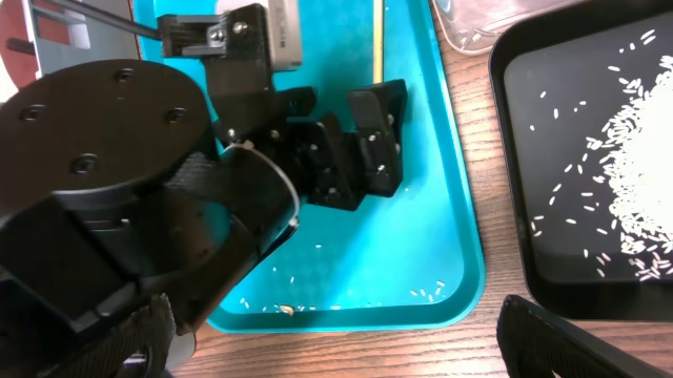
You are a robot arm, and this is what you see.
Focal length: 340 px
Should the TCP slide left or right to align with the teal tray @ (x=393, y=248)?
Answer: Going by the photo, right.
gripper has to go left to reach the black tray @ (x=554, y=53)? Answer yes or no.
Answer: no
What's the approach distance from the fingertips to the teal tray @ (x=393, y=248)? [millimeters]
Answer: 170 millimeters forward.
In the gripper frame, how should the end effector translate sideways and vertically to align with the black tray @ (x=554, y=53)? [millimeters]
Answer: You'd move 150 millimeters right and 59 millimeters up.
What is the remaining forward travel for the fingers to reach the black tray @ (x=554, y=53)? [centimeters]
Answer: 17.8 centimeters or so.
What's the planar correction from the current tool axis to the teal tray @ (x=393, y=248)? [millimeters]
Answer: It's 50 millimeters right and 96 millimeters down in the gripper's frame.
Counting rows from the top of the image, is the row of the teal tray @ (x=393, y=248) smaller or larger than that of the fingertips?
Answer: The row number is smaller for the teal tray @ (x=393, y=248).
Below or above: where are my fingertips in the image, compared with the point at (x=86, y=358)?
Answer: In the image, the fingertips are above the point at (x=86, y=358).
